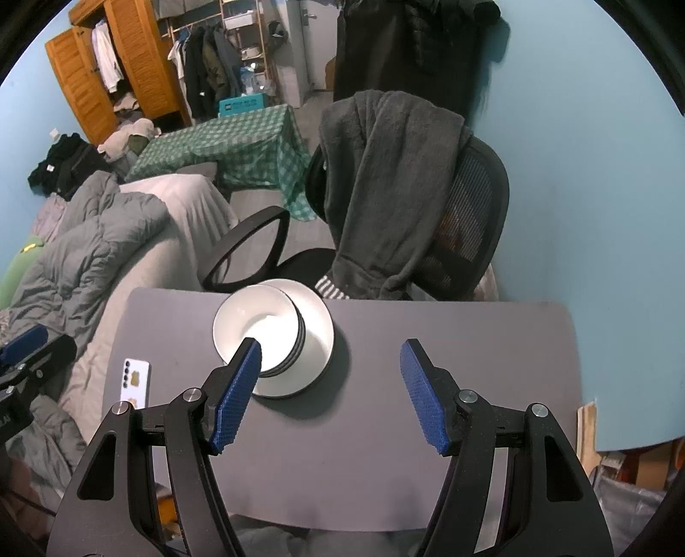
Query: Compare the depth of the spot at [267, 486] and the spot at [522, 318]; which is closer to the camera?
Result: the spot at [267, 486]
Query: Please compute the straight-line distance between the spot at [204, 370] and the spot at [539, 143]. No need to be exact.
Result: 837 millimetres
Query: What distance separates the spot at [153, 106] from the spot at [267, 330]? No need to be exact.
Result: 2323 millimetres
